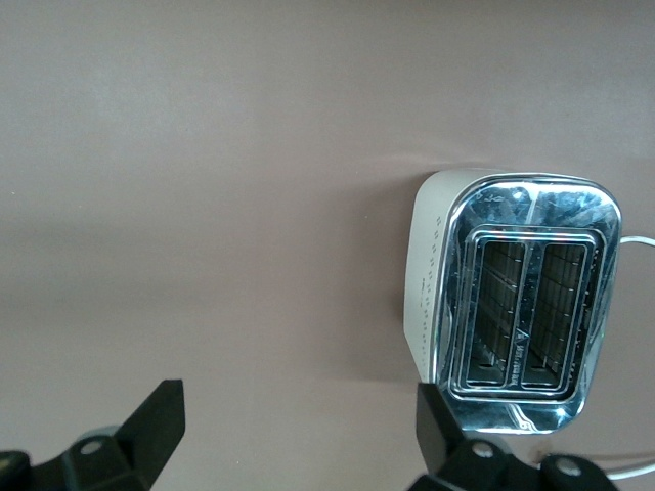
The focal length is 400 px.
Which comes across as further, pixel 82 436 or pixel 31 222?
pixel 82 436

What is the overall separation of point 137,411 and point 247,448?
0.539m

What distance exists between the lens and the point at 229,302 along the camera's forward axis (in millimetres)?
543

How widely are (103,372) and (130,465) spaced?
0.546 metres

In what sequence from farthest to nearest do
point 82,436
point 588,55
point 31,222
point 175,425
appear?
point 82,436 > point 31,222 > point 588,55 > point 175,425

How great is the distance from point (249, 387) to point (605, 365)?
1.667 feet

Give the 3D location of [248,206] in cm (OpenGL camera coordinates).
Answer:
(-10.6, 5.3, -51.3)

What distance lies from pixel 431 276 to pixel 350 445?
13.91 inches

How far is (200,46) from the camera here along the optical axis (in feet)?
1.547

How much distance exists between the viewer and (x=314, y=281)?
0.535 m

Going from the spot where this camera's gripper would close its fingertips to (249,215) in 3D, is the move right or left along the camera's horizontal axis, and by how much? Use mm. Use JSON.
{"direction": "left", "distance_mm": 95}

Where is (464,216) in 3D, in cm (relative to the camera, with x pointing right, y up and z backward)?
(11.3, 2.6, -33.3)

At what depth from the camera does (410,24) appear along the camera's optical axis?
0.463 meters

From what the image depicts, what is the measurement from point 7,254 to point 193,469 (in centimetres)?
40.9

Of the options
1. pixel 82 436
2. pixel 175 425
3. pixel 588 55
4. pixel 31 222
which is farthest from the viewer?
pixel 82 436

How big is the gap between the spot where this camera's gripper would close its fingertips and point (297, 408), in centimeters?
45.3

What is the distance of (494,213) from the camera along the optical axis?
330 millimetres

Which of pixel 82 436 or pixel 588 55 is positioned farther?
pixel 82 436

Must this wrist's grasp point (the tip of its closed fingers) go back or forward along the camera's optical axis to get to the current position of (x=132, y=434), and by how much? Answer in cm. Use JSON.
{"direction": "back", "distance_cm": 5.1}

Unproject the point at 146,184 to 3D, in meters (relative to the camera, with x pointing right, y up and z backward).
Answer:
(-0.237, 0.081, -0.509)

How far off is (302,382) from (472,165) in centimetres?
37.6

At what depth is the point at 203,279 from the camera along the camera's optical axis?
0.536 metres

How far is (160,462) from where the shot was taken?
127 mm

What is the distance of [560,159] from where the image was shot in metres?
0.495

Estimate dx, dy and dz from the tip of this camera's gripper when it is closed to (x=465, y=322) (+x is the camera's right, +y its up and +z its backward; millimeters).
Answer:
(131, -8, -189)

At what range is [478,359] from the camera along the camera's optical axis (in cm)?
39.9

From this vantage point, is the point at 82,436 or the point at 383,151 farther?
the point at 82,436
